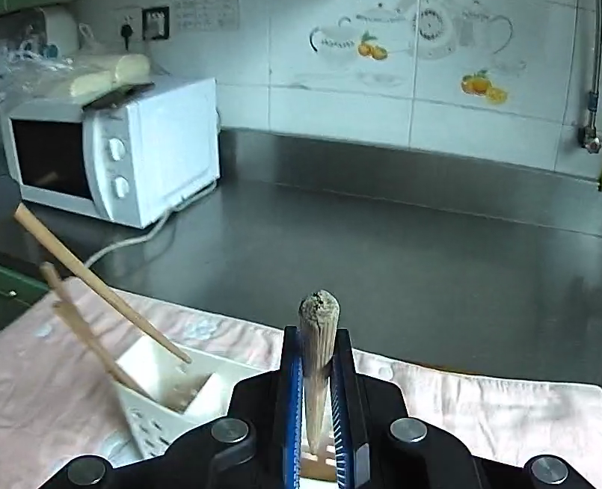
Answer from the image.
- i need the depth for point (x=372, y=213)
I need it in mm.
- 963 mm
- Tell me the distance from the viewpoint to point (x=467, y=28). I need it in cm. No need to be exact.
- 82 cm
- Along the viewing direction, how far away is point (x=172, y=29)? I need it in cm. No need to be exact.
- 103 cm
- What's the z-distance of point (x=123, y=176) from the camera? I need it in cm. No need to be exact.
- 80 cm
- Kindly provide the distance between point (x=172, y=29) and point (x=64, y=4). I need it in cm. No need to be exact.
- 33 cm
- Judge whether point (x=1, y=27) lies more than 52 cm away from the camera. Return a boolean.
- True
